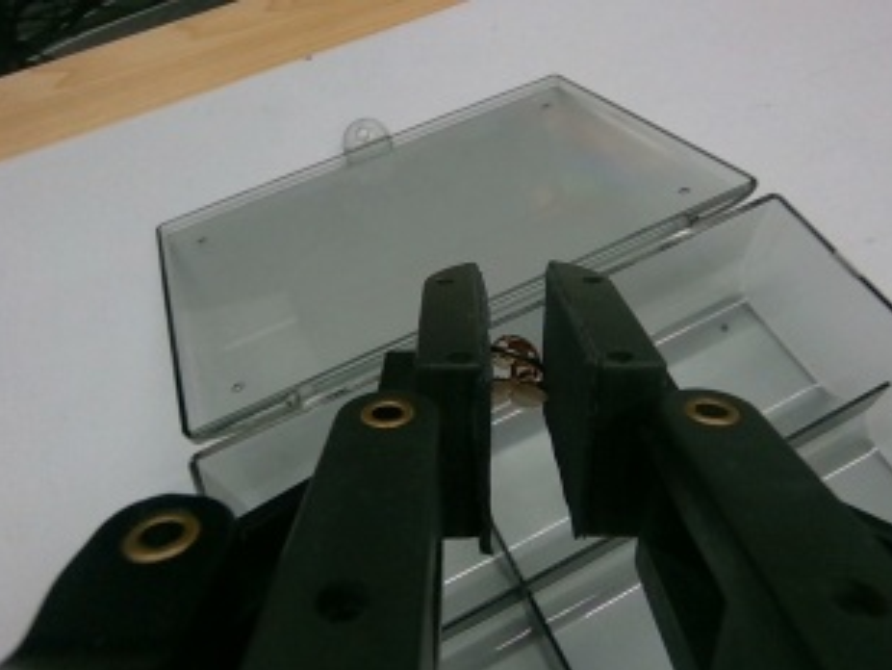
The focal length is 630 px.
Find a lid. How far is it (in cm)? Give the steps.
Location: (431, 232)
Endpoints: (172, 338), (645, 124)
Size in the image = √((645 − 172)² + (338 − 124)²) = 519 px
Physical size ≈ 21.0 cm
Distance = focal length × physical size / size in the image = 630 × 21.0 / 519 = 25.5 cm
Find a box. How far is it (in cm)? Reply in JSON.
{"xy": [780, 330], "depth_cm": 20.8}
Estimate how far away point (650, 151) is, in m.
0.261
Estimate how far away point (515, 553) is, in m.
0.181
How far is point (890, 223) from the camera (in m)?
0.236
